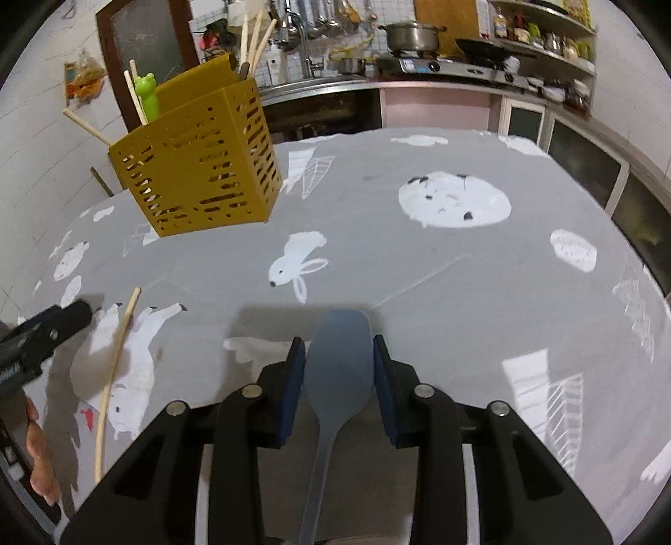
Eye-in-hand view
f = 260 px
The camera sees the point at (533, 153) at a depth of 28 cm.
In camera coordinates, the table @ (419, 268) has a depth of 17 cm.
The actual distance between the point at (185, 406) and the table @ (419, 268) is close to 16 cm.
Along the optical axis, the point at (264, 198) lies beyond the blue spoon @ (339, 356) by 12 cm.
